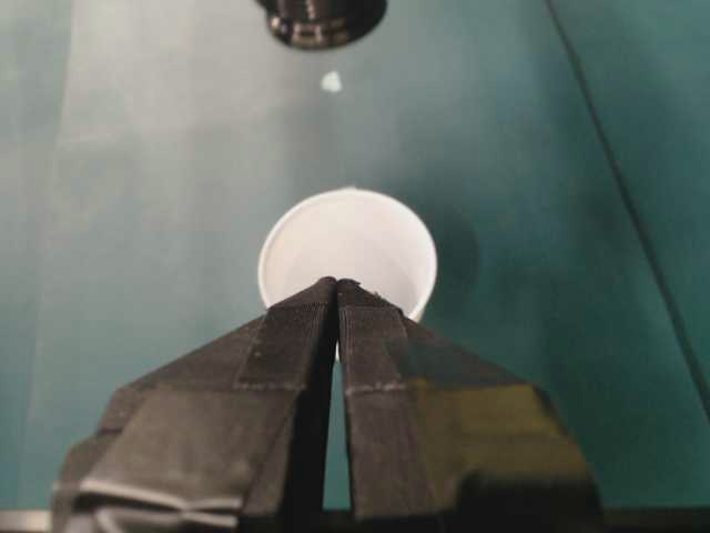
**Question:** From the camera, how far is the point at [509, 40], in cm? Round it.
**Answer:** About 45 cm

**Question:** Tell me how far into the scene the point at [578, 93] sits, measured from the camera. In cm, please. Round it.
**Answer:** About 42 cm

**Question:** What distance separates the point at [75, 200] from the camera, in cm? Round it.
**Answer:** About 43 cm

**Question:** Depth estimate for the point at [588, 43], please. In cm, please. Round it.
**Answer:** About 44 cm

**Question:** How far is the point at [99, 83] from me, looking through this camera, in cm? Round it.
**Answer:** About 48 cm

